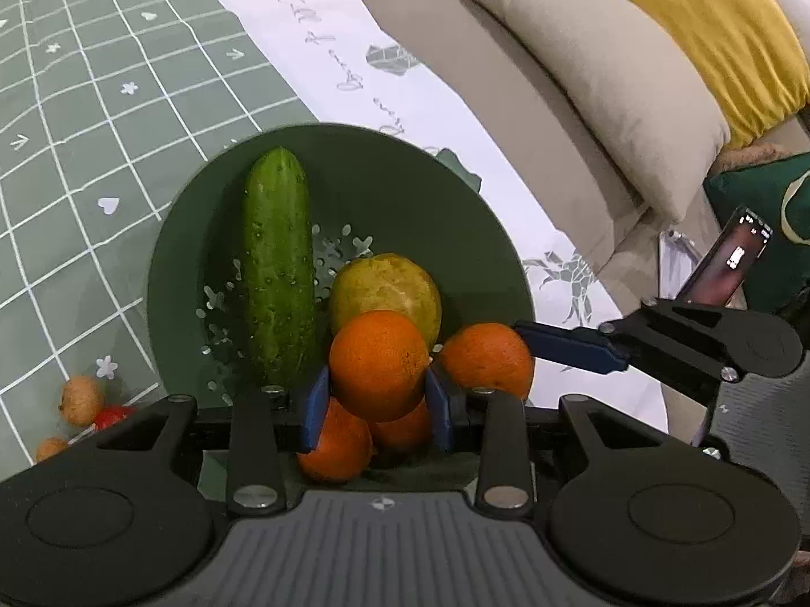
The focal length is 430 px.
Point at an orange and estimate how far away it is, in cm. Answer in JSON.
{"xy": [377, 364], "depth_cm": 14.0}
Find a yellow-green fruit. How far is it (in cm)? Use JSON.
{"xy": [384, 284], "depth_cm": 22.0}
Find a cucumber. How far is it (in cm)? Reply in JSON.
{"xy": [277, 262], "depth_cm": 19.6}
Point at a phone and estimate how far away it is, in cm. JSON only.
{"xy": [728, 259], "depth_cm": 34.2}
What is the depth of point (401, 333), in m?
0.147
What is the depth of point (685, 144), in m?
0.425
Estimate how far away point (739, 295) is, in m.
0.499
